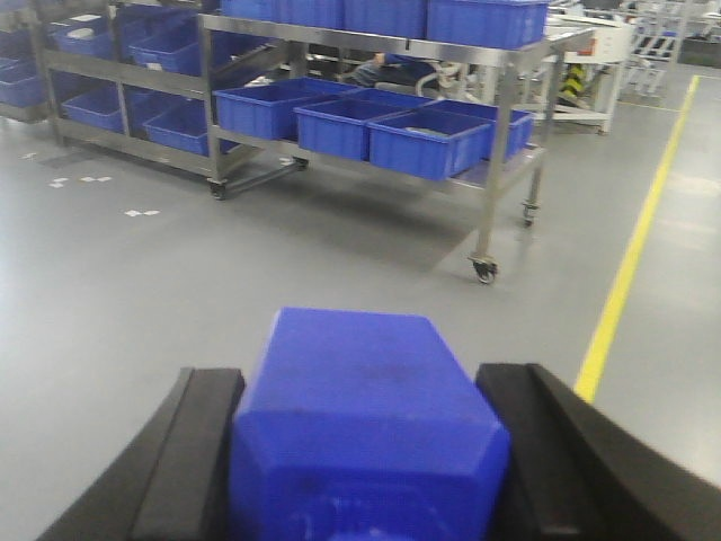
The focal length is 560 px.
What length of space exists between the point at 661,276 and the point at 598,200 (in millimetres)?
843

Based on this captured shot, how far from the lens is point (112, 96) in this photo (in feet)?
10.62

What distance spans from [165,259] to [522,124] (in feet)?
5.23

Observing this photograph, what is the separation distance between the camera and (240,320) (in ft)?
6.14

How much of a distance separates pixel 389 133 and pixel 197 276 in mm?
922

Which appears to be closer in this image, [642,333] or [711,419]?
[711,419]

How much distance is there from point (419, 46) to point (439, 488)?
6.871 feet

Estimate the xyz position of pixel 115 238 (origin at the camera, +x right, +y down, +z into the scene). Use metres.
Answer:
(-1.019, -0.042, 2.343)

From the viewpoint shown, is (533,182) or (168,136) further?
(168,136)

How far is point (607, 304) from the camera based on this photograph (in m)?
2.06

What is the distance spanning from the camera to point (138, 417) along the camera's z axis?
1.46m

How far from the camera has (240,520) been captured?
8.3cm

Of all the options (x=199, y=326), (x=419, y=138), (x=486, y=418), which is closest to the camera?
(x=486, y=418)

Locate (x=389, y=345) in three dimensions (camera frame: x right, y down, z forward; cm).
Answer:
(0.6, 1.9, 10.9)

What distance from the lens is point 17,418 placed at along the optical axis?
56.41 inches

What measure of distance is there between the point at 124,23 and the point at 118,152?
0.77 meters

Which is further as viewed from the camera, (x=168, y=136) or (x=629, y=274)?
(x=168, y=136)

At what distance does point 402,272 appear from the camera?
2226mm

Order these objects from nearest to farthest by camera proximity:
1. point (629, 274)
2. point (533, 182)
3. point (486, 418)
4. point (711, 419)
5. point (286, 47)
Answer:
point (486, 418) → point (711, 419) → point (629, 274) → point (533, 182) → point (286, 47)

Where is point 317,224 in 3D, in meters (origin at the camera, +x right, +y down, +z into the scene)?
(-0.189, -0.112, 2.590)

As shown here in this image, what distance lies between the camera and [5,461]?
4.303ft

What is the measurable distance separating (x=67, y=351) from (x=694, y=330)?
2067mm

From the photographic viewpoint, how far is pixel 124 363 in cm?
165.2
